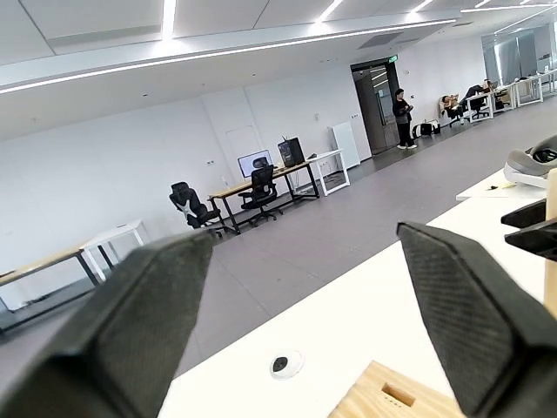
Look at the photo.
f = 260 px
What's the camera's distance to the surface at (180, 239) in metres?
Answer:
0.077 m
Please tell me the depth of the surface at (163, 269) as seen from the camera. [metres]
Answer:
0.068 m
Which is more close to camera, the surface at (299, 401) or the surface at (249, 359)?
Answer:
The surface at (299, 401)
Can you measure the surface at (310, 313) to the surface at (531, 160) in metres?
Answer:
0.678 m
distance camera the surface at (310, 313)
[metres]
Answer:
0.491 m
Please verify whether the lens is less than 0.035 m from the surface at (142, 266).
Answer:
Nope
